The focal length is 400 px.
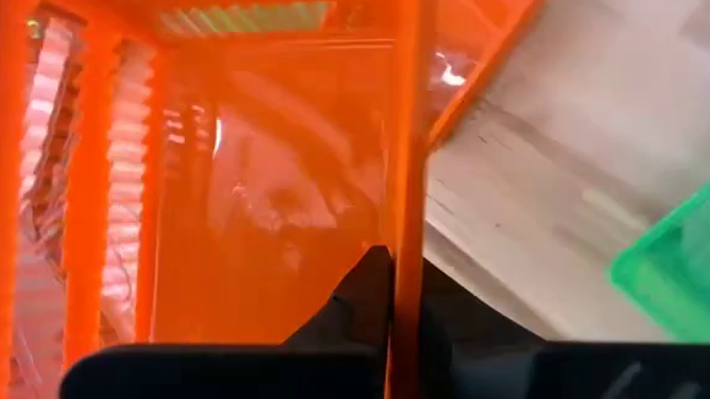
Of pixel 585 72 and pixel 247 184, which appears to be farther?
pixel 585 72

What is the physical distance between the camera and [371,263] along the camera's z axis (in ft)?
0.297

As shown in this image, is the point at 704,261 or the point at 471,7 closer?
the point at 704,261

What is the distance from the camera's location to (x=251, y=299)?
0.521 feet

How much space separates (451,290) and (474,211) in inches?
8.84

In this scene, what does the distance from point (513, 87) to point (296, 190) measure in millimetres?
186

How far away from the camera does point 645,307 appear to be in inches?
9.46

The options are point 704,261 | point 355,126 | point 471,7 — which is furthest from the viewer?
point 471,7

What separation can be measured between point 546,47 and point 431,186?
4.82 inches

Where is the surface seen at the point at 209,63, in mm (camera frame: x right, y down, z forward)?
(-62, -58, 168)

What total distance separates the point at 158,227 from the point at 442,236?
0.204 meters

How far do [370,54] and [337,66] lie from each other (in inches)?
0.55

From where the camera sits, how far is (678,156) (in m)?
0.225

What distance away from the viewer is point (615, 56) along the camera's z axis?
9.28 inches

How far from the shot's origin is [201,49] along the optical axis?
0.555 ft

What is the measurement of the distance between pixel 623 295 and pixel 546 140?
4.30 inches

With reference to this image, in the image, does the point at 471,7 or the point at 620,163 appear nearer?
the point at 620,163

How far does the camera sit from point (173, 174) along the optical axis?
169mm

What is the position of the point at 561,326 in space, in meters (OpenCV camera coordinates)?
(0.140, 0.086, 0.266)

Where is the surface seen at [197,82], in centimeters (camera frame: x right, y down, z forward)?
(-6.7, -5.0, 16.9)

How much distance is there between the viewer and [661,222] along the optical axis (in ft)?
0.760

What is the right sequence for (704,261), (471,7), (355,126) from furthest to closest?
1. (471,7)
2. (704,261)
3. (355,126)

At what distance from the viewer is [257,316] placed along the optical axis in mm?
158
